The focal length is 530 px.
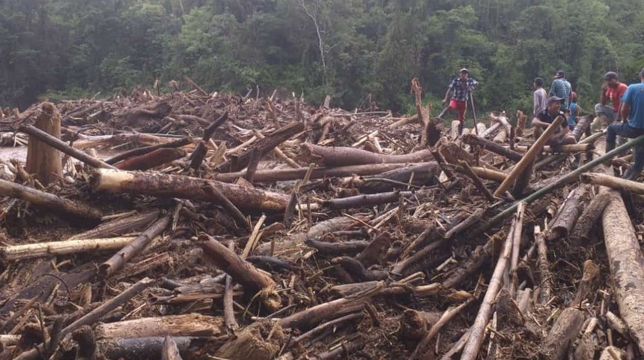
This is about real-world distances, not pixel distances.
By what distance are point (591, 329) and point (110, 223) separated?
3746 millimetres

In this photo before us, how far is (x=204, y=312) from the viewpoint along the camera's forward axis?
11.7ft

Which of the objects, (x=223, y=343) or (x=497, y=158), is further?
(x=497, y=158)

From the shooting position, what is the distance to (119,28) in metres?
33.2

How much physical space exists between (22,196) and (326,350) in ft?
8.92

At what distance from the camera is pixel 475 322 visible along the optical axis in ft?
11.7

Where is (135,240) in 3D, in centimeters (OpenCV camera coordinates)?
(-149, 48, 426)

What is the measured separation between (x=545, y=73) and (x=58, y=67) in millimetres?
28441

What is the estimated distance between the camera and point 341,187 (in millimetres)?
6121

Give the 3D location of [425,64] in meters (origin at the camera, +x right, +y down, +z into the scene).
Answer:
(5.76, -6.43, 29.62)

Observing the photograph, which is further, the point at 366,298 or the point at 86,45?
the point at 86,45

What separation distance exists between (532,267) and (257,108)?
10094 mm

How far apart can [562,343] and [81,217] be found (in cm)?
380

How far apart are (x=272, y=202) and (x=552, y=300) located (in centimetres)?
269

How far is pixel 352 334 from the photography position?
12.1 feet

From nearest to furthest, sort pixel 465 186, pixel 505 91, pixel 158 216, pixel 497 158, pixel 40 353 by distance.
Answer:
pixel 40 353 → pixel 158 216 → pixel 465 186 → pixel 497 158 → pixel 505 91

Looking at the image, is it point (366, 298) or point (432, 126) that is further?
point (432, 126)

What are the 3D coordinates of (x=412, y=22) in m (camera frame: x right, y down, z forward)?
(4.75, -8.30, 28.08)

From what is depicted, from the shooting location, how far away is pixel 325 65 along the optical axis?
96.1ft

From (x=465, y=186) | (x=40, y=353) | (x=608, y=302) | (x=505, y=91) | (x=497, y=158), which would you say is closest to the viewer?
(x=40, y=353)

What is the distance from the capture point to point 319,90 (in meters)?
28.4

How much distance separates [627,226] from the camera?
448 cm

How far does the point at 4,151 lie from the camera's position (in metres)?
9.88
